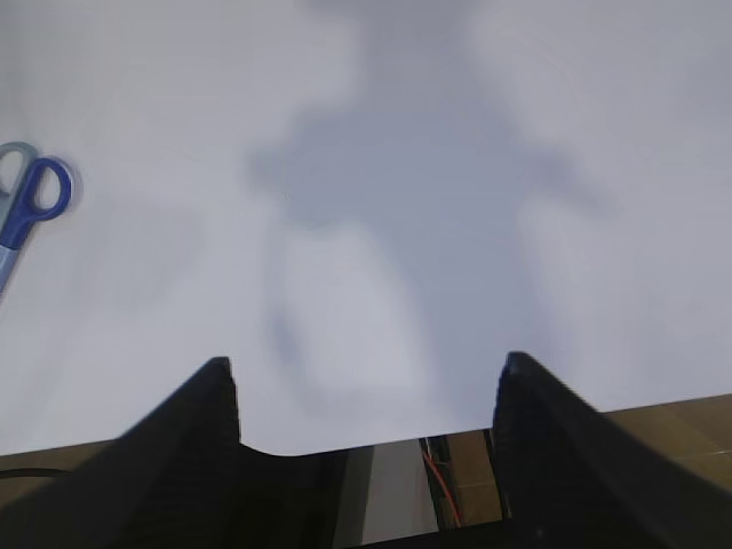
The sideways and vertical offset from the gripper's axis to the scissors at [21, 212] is 18.4 centimetres to the left and 3.5 centimetres down.
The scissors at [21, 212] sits 27.3 centimetres from the gripper's fingertips.
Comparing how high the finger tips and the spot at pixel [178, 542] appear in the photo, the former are higher.
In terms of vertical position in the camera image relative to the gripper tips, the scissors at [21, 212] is further up.
